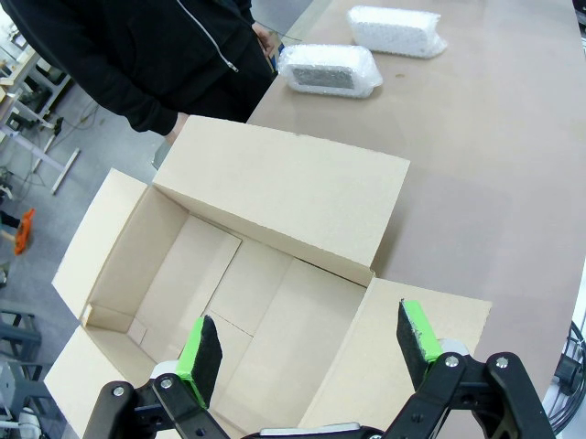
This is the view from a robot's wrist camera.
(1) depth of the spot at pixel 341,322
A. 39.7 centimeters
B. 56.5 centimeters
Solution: A
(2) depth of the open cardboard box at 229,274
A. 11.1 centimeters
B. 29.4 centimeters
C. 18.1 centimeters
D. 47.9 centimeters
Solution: D
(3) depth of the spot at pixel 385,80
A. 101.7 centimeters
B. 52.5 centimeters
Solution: B
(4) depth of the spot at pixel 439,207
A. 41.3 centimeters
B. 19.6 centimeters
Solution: A
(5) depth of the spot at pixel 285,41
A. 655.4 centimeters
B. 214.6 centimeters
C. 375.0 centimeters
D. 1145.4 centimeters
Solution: B
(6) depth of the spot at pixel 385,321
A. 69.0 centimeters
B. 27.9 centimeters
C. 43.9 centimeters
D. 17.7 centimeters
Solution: B
